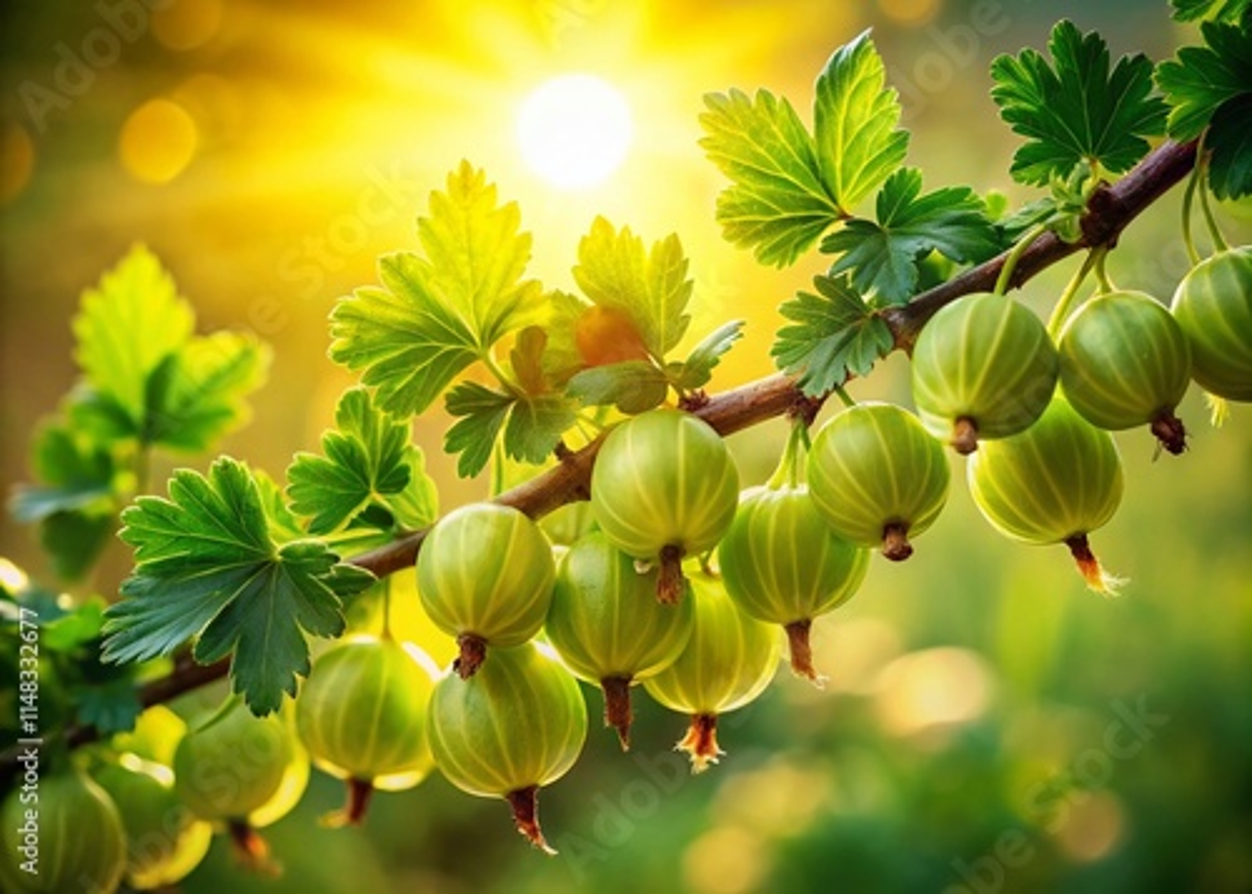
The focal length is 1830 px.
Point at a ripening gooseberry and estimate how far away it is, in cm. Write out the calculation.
Position in the image: (614, 624)
Edges: (587, 534), (627, 747)
Size in pixels = √((627 − 587)² + (747 − 534)²) = 217 px
Physical size ≈ 2.5 cm
Depth = focal length × physical size / size in pixels = 1830 × 2.5 / 217 = 21.1 cm
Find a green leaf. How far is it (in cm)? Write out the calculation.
Position in the image: (226, 584)
Edges: (123, 522), (336, 634)
Size in pixels = √((336 − 123)² + (634 − 522)²) = 241 px
Physical size ≈ 2.9 cm
Depth = focal length × physical size / size in pixels = 1830 × 2.9 / 241 = 22.0 cm
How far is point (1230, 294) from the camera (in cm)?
19.6
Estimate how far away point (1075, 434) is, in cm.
20.7
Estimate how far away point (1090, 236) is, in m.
0.21
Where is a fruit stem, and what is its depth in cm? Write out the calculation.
Position in the image: (1190, 201)
Edges: (1193, 266), (1200, 136)
Size in pixels = √((1200 − 1193)² + (266 − 136)²) = 130 px
Physical size ≈ 1.5 cm
Depth = focal length × physical size / size in pixels = 1830 × 1.5 / 130 = 21.1 cm
